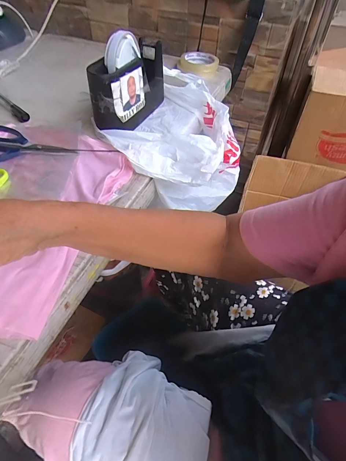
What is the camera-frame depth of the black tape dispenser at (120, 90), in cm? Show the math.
Edge pixels: (139, 38), (139, 125)
True span across the line of sight ≈ 14.9 cm
Apparent span = 125 - 38 = 87 px
Focal length ≈ 270 px
Distance from the camera = focal length * true span / apparent span = 270 * 14.9 / 87 = 46.2 cm
